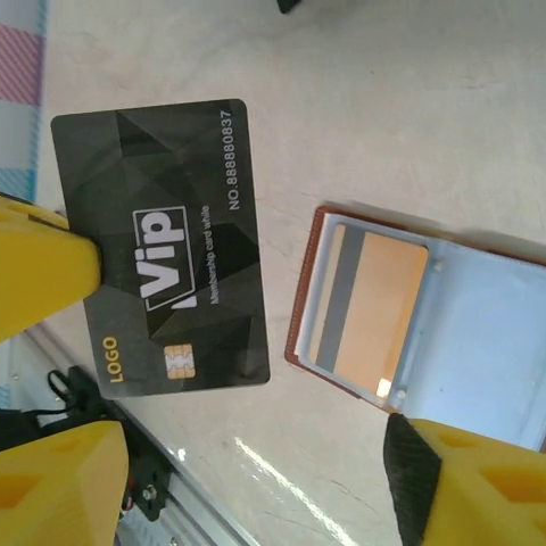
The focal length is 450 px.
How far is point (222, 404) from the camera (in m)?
0.35
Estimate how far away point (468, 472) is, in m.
0.07
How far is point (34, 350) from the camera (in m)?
0.63
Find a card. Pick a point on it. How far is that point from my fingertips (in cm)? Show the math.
Where the fingertips would meet: at (257, 443), depth: about 9.3 cm
Card: at (158, 176), depth: about 12.5 cm
Ahead = object depth - fingertip depth = 12.5 - 9.3 = 3.2 cm
Right of the fingertips: about -2.7 cm
Down from the fingertips: about -6.2 cm
Distance = sqrt(ahead^2 + right^2 + down^2) = sqrt(3.2^2 + (-2.7)^2 + (-6.2)^2) = 7.5 cm
